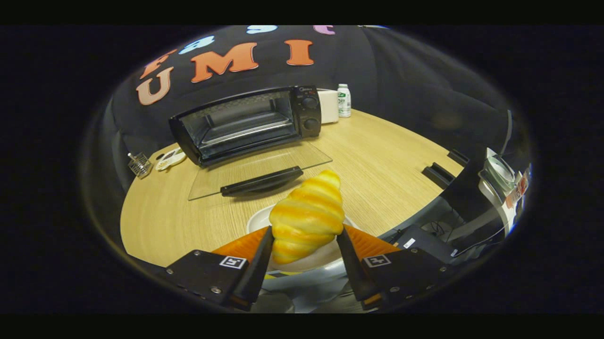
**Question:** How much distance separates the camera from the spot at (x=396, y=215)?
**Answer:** Approximately 206 mm.

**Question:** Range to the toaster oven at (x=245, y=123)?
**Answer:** Approximately 435 mm.

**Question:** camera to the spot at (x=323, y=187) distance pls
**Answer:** Approximately 141 mm.

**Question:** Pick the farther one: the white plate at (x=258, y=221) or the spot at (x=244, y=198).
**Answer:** The spot at (x=244, y=198).

